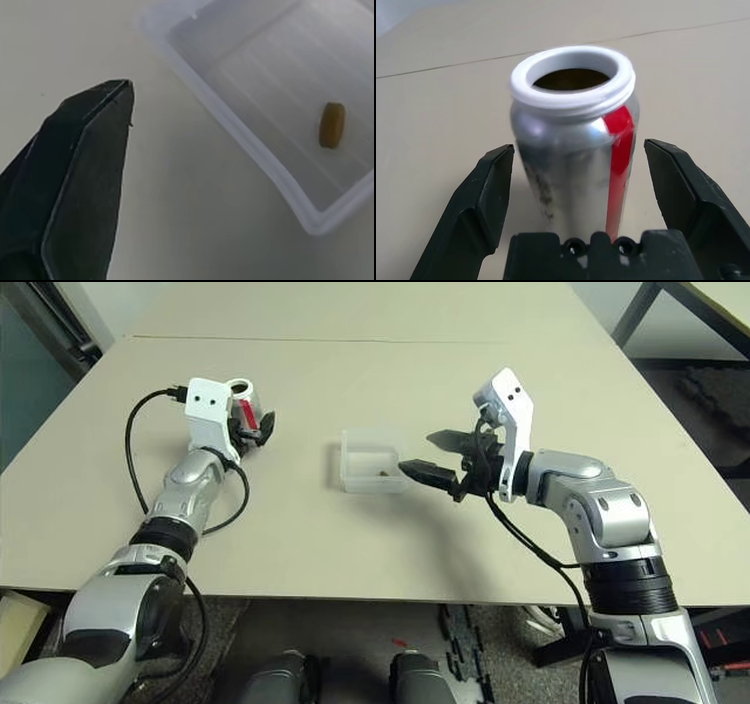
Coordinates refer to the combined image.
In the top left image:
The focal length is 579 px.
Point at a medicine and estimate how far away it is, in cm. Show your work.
Location: (332, 124)
Edge pixels: (329, 147), (333, 102)
Apparent span = √((333 − 329)² + (147 − 102)²) = 45 px
Physical span ≈ 1.9 cm
Distance = focal length × physical span ÷ apparent span = 579 × 1.9 ÷ 45 = 24.4 cm
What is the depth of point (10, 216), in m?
0.080
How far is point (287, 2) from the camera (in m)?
0.304
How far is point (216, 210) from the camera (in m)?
0.241
